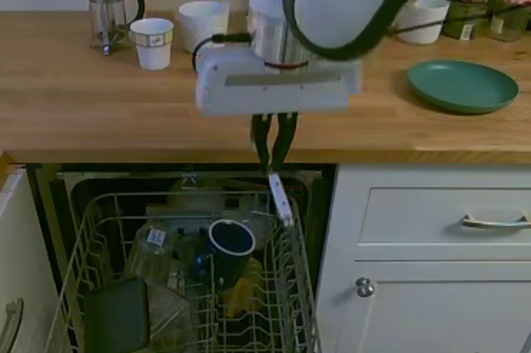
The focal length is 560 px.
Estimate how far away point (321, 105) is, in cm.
70.1
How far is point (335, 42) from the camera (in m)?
0.49
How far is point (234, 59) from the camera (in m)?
0.64
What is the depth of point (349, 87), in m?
0.69
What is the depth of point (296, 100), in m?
0.69
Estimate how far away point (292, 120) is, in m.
0.72
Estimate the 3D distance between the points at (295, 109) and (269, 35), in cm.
12.1
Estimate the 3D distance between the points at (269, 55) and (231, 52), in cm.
4.9
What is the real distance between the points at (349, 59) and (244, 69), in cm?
16.8
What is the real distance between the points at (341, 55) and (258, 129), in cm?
22.4
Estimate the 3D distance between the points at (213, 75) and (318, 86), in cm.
13.1
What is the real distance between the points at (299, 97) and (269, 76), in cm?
5.0
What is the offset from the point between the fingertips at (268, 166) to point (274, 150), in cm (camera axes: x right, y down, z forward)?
0.6, -2.0, -1.9
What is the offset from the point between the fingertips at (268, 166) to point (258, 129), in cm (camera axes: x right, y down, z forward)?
-1.8, -4.3, -5.6
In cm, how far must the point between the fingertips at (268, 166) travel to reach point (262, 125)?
7.7
